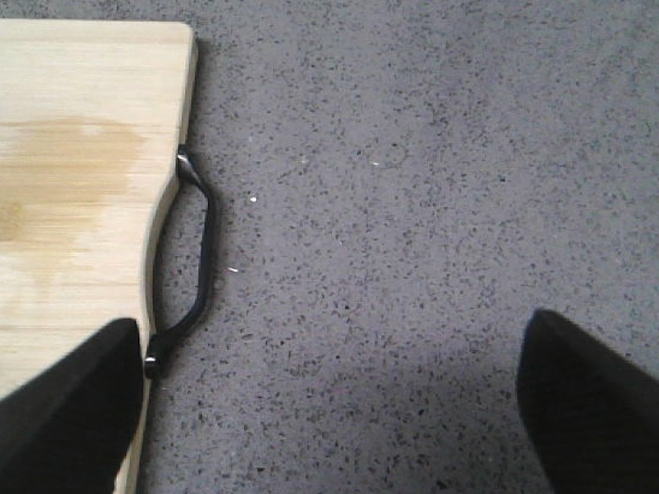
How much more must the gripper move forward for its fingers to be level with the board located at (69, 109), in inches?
approx. 7.9 in
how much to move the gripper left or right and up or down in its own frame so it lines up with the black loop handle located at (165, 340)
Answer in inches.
left: 2.9 in, then down: 2.9 in
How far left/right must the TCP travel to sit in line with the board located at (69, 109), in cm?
left: 13.6 cm
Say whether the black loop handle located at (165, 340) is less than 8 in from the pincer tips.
yep
